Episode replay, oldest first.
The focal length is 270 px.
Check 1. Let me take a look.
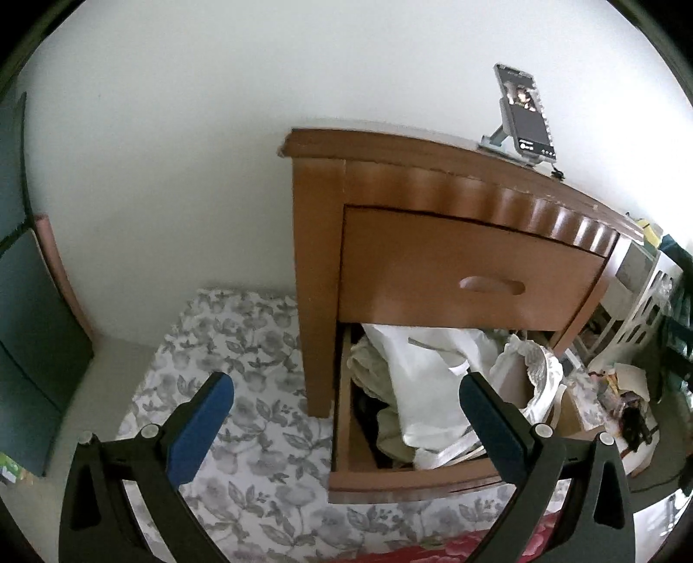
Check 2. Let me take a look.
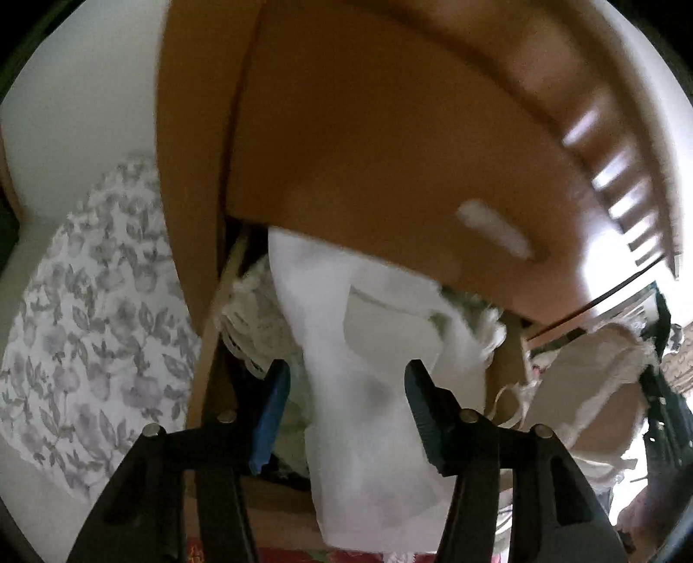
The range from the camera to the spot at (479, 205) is 14.2 centimetres.
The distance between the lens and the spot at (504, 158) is 11.1 centimetres.
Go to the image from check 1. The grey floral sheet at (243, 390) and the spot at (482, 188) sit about 56.3 centimetres from each other.
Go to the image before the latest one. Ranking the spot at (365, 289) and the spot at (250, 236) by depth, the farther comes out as the spot at (250, 236).
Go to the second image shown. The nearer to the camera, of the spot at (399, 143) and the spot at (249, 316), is the spot at (399, 143).
